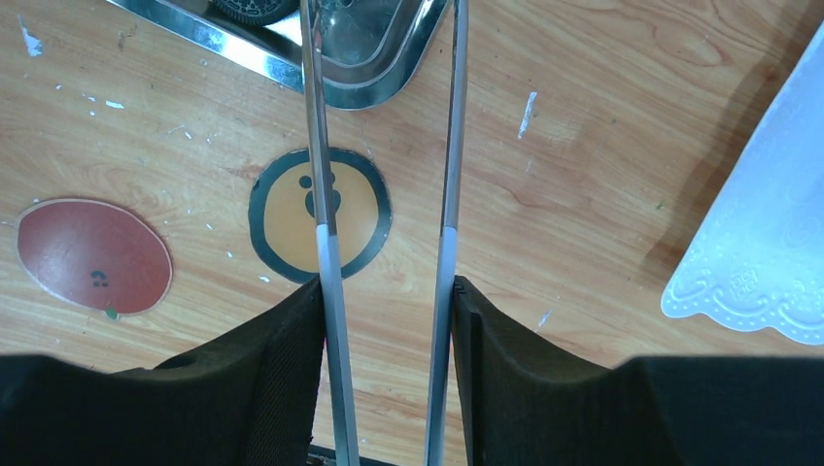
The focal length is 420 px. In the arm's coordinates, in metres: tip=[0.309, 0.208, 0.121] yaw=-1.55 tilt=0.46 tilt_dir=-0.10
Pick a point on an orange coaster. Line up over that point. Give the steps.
Orange coaster: at (95, 259)
Where the gripper would land: (387, 192)
Gap right in the picture ≈ -0.180 m
Gap up in the picture ≈ -0.041 m
Picture right, in the arm's axes = (cos(yaw), sin(yaw)) = (cos(-1.55), sin(-1.55)) = (0.021, -1.000)
Picture up, in the arm's axes = (-sin(yaw), cos(yaw)) = (1.000, 0.021)
Move = gap right * picture right + gap up * picture up = -0.180 * (0.021, -1.000) + (-0.041) * (1.000, 0.021) = (-0.045, 0.179) m
Goal = tip + move = (0.309, 0.208) + (-0.045, 0.179) = (0.264, 0.387) m
Length of the move = sqrt((-0.045)^2 + 0.179^2) = 0.185 m
Lined up to begin with (within 0.02 m)? 0.185 >= 0.02, so no
